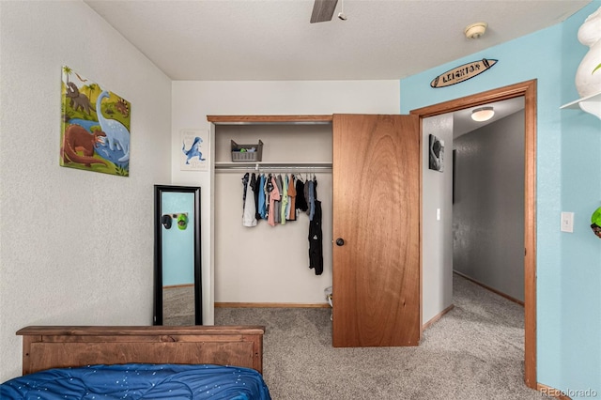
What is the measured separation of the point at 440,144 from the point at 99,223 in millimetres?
3070

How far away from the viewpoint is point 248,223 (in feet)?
9.90

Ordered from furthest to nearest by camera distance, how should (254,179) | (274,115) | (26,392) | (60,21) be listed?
(254,179) → (274,115) → (60,21) → (26,392)

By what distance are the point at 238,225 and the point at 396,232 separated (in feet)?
6.06

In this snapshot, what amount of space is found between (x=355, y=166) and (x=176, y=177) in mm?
1674

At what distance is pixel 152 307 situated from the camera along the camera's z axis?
216cm

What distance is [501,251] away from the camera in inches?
142

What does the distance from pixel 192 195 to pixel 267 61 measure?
4.38ft

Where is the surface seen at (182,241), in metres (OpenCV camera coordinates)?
(-1.04, 0.37, 2.37)

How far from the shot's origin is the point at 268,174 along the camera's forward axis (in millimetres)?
3051

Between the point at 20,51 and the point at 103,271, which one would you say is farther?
the point at 103,271

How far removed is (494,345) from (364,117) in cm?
226

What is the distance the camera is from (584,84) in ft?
4.29

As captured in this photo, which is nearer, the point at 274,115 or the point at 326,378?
the point at 326,378

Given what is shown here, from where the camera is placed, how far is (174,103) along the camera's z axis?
2566 millimetres

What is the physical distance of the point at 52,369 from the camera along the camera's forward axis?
1.16 m

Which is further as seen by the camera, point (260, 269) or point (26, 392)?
point (260, 269)

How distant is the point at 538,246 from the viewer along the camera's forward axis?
1798 mm

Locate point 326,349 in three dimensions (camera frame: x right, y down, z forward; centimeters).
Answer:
(22, 127, 226)

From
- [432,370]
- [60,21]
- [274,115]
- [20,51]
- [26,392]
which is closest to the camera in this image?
[26,392]

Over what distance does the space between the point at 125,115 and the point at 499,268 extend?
456 centimetres

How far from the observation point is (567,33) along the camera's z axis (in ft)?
5.46

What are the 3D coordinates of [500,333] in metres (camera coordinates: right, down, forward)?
(1.89, 1.26, 2.52)
